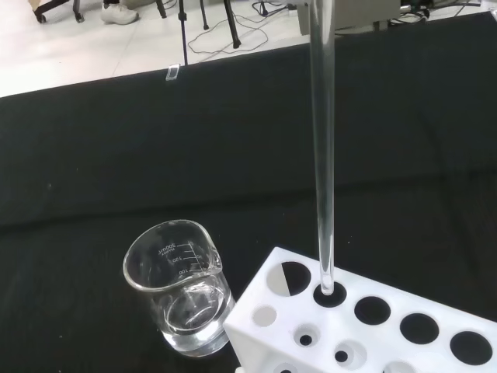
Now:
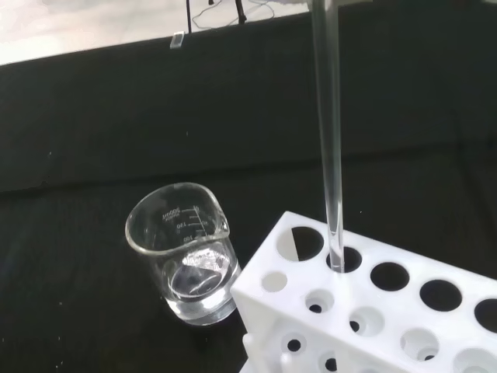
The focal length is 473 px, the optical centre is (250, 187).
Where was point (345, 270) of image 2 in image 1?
[331, 305]
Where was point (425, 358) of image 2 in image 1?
out of view
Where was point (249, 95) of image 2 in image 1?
[242, 127]
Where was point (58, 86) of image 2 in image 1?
[58, 119]
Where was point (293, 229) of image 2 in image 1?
[282, 264]
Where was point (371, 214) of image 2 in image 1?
[359, 245]
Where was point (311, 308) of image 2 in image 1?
[301, 339]
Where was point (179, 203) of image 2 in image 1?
[174, 239]
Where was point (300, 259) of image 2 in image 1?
[290, 292]
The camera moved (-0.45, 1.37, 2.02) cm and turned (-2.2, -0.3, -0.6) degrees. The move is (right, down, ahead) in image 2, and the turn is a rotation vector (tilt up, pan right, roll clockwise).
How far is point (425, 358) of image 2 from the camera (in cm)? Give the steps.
Match in image 1: out of view, so can't triangulate
Depth by eye: about 25.2 cm
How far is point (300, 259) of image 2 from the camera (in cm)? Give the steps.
Match in image 1: (290, 292)
Lens distortion: small
Corrected for the turn = (290, 292) rotated by (2.2, 0.3, 0.6) degrees = (291, 274)
Parallax in y = 274 - 259 = 15 px
Pixels from centre = 274 - 187 = 87 px
Depth = (focal length * move down - pixels from centre * move ahead) / parallax = (473 * 1.37 - 87 * 2.02) / 15 = (648.01 - 175.74) / 15 = 472.27 / 15 = 31.5 cm
